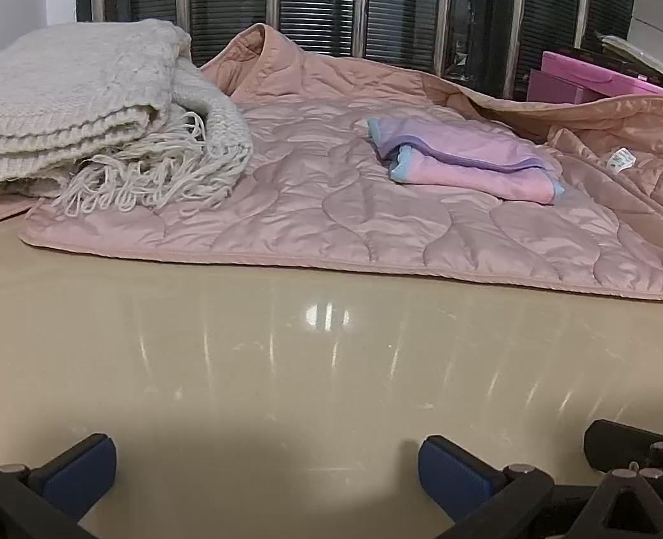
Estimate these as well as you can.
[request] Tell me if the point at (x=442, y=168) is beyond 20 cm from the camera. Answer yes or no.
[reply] yes
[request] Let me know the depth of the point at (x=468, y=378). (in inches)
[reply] 7.6 in
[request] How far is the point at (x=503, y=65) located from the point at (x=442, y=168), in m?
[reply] 0.509 m
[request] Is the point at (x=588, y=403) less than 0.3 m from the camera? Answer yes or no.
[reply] yes
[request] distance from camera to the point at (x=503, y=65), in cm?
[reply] 73.4 cm
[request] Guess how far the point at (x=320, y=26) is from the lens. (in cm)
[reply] 68.3 cm
